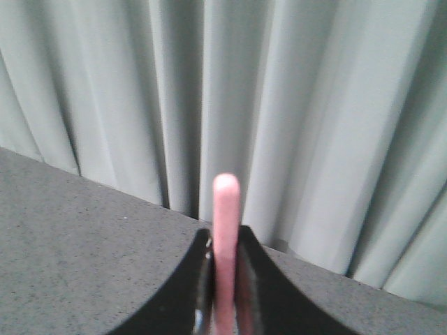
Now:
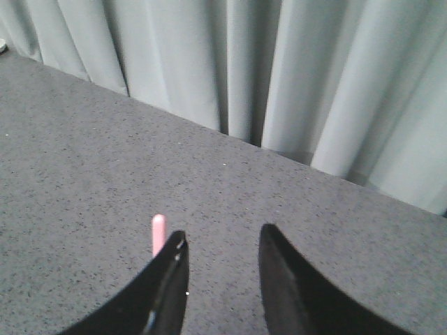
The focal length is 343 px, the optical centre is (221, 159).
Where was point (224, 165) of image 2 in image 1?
[165, 236]
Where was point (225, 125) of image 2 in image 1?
[167, 200]
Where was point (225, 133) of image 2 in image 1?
[167, 208]
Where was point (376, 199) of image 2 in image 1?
[289, 261]
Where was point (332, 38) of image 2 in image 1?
[247, 136]
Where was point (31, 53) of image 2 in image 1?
out of view
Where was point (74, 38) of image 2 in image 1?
[33, 127]
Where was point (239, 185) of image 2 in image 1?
[177, 254]
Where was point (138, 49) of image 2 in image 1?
[92, 137]
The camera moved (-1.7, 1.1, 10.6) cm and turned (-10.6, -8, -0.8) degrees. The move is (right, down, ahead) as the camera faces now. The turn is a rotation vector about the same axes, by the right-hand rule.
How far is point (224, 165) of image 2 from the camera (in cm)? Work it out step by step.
In image 1: (165, 236)
Lens distortion: small
Without the rotation = (165, 236) rotated by (10.6, 8, 0.8) degrees = (214, 170)
Parallax in x = 214 - 224 = -10 px
Pixels from centre = 214 - 221 = -7 px
Depth = (focal length * move right - pixels from centre * move ahead) / parallax = (343 * (-1.7) - (-7) * 10.6) / (-10) = (-583.1 - (-74.2)) / (-10) = -508.9 / (-10) = 50.9 cm
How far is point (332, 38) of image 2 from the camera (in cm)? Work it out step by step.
In image 1: (247, 136)
Lens distortion: small
Without the rotation = (247, 136) rotated by (10.6, 8, 0.8) degrees = (299, 70)
Parallax in x = 299 - 332 = -33 px
Pixels from centre = 299 - 221 = 78 px
Depth = (focal length * move right - pixels from centre * move ahead) / parallax = (343 * (-1.7) - 78 * 10.6) / (-33) = (-583.1 - 826.8) / (-33) = -1409.9 / (-33) = 42.7 cm
